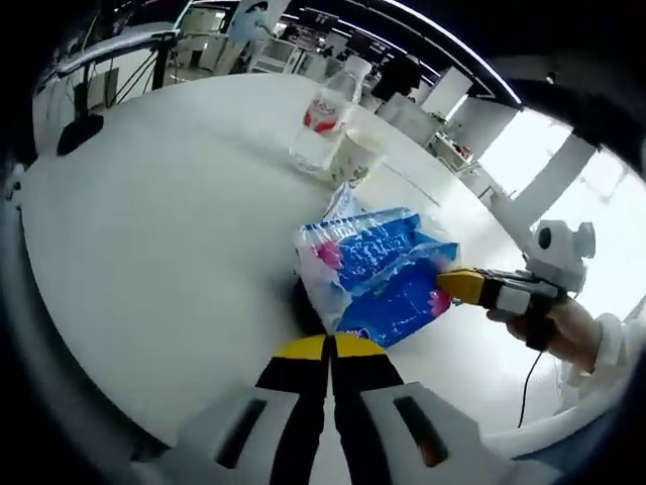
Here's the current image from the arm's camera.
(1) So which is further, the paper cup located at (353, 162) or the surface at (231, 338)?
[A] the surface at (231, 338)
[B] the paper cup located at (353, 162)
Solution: B
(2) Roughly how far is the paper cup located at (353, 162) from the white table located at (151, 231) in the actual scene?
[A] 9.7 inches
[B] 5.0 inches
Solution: A
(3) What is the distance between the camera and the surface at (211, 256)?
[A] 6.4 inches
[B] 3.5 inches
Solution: A
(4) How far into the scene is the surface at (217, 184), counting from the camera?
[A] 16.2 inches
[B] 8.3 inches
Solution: B
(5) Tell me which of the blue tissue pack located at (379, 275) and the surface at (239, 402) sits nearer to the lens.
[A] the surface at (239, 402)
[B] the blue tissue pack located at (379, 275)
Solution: A
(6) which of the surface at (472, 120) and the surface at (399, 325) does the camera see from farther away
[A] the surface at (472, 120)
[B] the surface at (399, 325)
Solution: A
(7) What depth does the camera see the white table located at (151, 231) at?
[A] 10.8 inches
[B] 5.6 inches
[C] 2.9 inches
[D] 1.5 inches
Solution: B
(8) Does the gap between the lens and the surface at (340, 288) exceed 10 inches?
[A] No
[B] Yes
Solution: A
